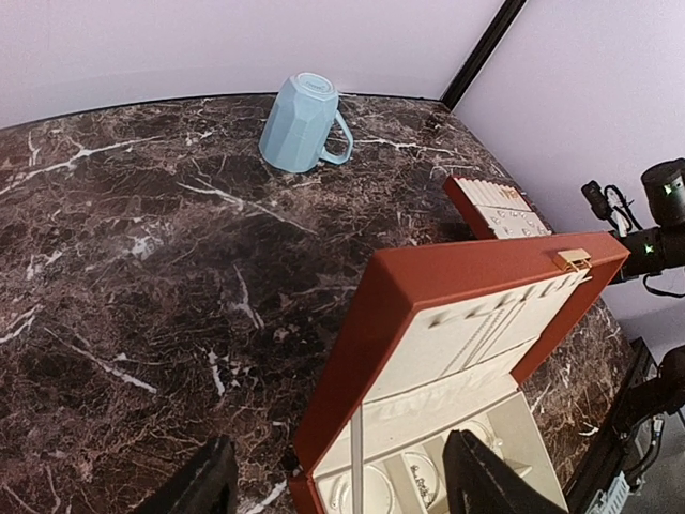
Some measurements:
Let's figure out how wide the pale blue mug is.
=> 9.8 centimeters
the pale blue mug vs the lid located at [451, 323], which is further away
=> The pale blue mug
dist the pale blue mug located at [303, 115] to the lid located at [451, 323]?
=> 30.6 centimeters
